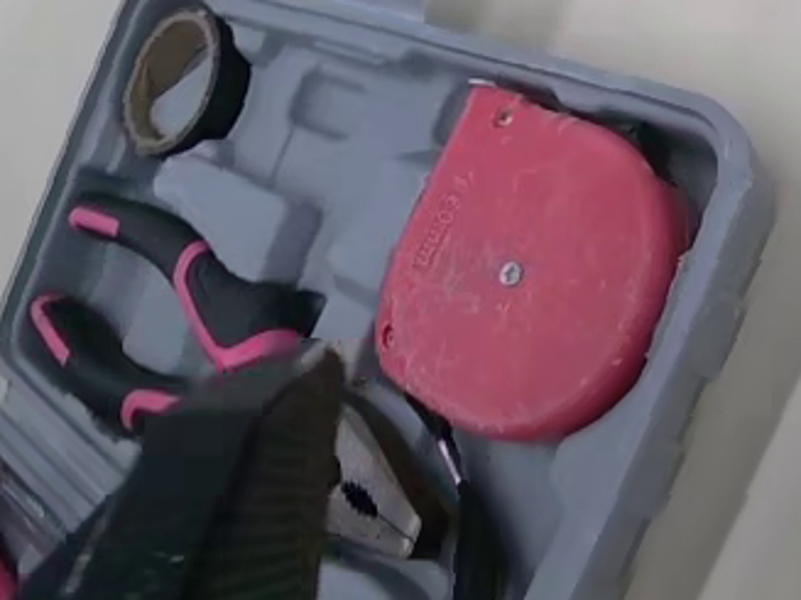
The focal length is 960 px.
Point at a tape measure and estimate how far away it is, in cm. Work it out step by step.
Location: (532, 263)
Opposite edges: (470, 432), (592, 120)
Apparent size = √((592 − 470)² + (432 − 120)²) = 335 px
Physical size ≈ 5.7 cm
Depth = focal length × physical size / apparent size = 960 × 5.7 / 335 = 16.3 cm
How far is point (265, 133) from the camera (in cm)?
22.9
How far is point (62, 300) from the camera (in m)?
0.263
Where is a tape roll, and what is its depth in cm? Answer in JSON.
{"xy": [175, 79], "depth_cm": 25.7}
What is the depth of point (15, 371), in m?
0.259
